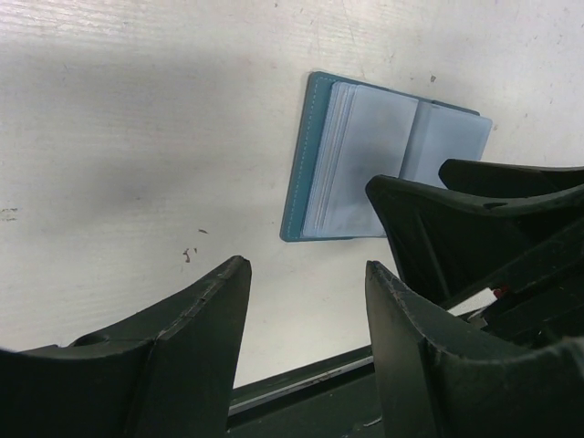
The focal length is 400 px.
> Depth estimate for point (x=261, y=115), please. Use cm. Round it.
22
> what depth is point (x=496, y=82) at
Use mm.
304
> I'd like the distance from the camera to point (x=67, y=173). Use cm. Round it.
18
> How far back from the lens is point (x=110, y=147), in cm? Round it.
19
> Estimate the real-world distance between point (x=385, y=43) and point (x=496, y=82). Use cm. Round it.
12
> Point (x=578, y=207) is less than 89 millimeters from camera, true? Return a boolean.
False
